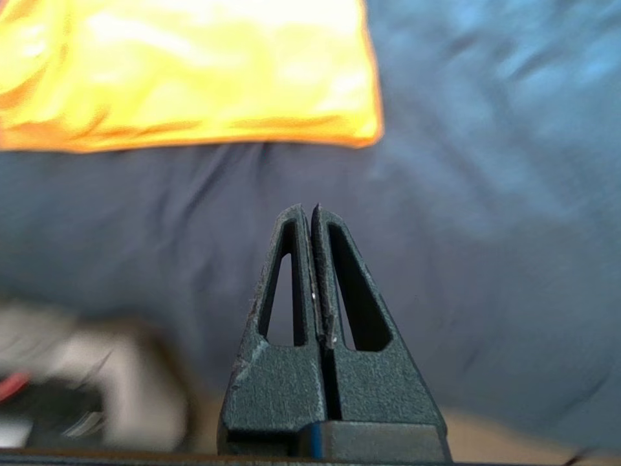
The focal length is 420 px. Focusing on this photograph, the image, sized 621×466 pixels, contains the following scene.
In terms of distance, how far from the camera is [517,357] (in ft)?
1.00

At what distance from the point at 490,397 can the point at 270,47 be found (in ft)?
1.00

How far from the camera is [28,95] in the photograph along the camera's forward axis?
290 mm

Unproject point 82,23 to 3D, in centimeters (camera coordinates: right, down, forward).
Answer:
(-17.2, -15.8, 29.8)

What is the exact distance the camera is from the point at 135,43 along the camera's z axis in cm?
29.6

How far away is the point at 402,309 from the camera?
30.9 cm

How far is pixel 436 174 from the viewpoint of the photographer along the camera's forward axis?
32.9 centimetres

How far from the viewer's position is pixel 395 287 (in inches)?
12.13

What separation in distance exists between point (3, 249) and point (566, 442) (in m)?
0.48

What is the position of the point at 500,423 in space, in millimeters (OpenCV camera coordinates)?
(146, 147, 334)

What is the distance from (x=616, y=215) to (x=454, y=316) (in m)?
0.15

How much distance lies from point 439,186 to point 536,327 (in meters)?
0.12

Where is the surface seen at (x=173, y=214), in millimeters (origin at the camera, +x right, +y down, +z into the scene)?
(-105, -14, 311)

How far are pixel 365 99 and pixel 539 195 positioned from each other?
0.15 metres

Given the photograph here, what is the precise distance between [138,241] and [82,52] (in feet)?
0.48

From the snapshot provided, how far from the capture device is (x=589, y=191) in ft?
1.10

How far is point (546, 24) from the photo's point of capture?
0.42 m

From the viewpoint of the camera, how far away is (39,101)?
0.944 ft
